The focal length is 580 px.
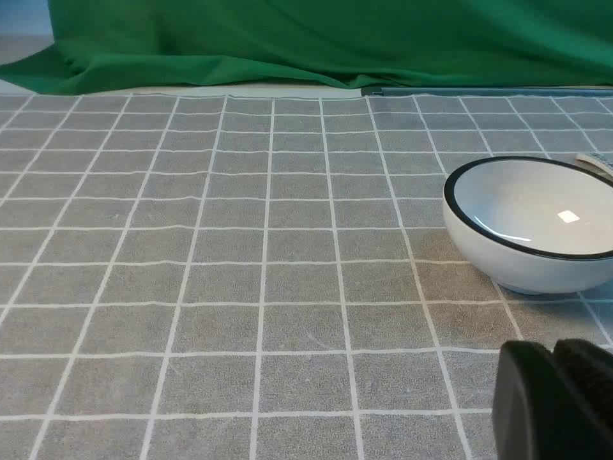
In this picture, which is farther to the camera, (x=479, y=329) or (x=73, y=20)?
(x=73, y=20)

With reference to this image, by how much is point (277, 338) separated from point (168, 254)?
0.341ft

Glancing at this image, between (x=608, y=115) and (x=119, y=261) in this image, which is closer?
(x=119, y=261)

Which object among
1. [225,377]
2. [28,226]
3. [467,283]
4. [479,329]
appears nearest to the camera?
[225,377]

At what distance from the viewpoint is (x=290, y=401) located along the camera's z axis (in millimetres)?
280

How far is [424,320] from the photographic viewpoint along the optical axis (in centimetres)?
32.8

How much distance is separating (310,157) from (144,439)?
284 millimetres

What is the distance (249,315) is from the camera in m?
0.329

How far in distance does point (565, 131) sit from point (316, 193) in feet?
0.850

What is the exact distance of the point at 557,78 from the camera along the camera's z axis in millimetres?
621

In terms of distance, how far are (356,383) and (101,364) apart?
0.428ft

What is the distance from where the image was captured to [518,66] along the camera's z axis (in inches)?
24.25

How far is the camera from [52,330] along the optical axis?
0.317 m

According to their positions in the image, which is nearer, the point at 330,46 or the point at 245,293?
the point at 245,293

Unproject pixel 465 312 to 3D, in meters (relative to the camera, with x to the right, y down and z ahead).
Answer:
(0.093, 0.048, 0.334)

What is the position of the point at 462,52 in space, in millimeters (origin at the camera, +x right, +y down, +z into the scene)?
(166, -189, 613)

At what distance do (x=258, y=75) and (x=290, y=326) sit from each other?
1.180 ft

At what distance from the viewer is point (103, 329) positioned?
0.318 meters

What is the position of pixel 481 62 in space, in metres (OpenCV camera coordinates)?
(0.186, -0.178, 0.615)

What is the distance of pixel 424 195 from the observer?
441 millimetres

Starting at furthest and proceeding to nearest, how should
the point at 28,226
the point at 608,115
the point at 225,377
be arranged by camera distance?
the point at 608,115 > the point at 28,226 > the point at 225,377

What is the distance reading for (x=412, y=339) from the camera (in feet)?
1.036

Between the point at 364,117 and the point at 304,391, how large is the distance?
0.336 m
